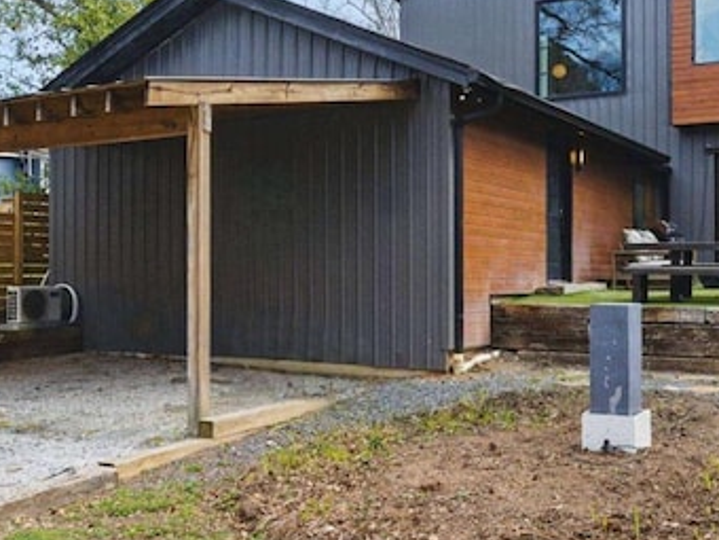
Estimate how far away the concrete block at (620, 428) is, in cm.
448.8
